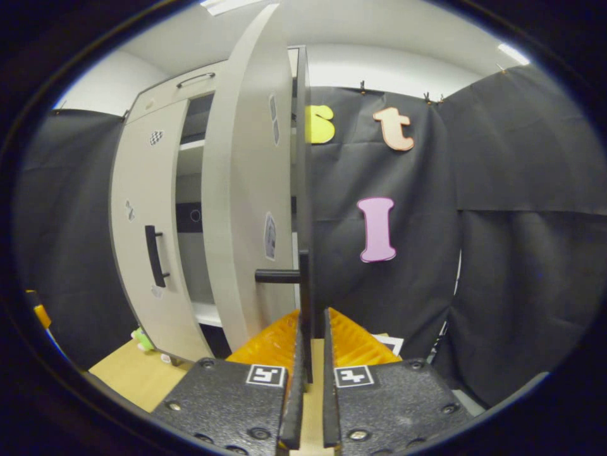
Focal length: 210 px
Along the camera's viewing axis, pixel (456, 137) is 0.716 m out.
Along the camera's viewing axis, pixel (168, 151) is 0.339 m out.
Along the camera's viewing axis, pixel (401, 104) is 0.817 m out.
Along the camera's viewing axis, pixel (401, 308) is 0.889 m out.
Along the camera's viewing axis, pixel (435, 257) is 0.845 m out.
